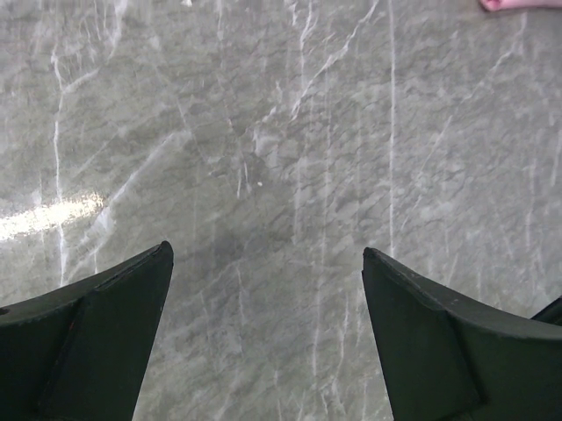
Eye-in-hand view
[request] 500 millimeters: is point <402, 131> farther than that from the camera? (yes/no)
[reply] No.
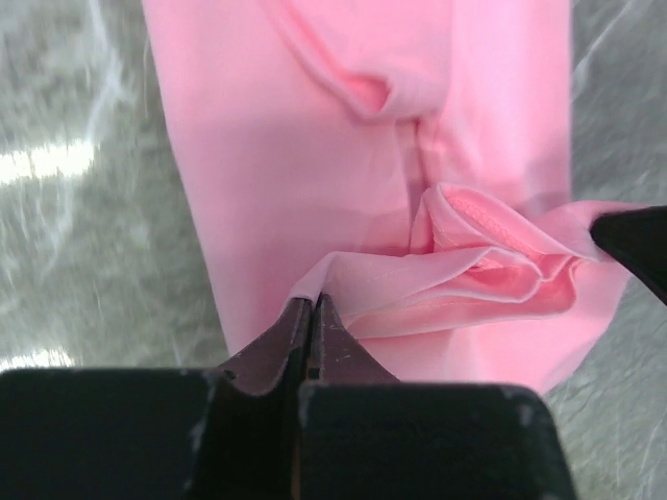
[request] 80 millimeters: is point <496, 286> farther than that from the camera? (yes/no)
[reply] Yes.
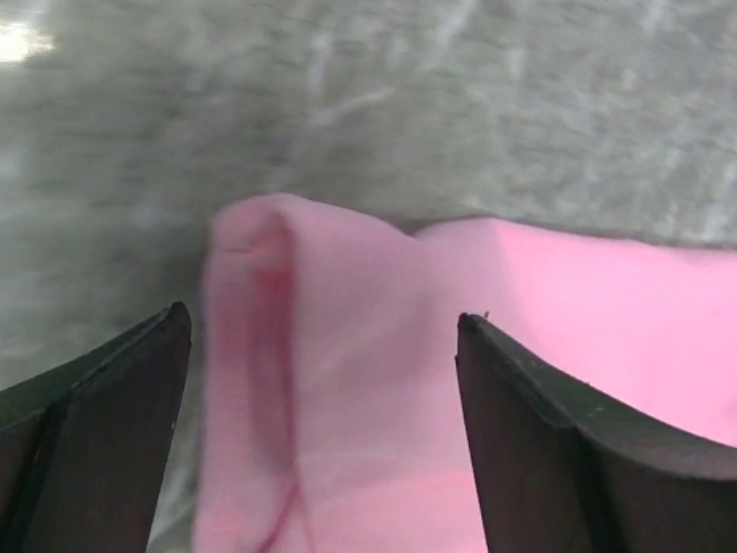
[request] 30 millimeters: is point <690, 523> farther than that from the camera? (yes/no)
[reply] Yes.
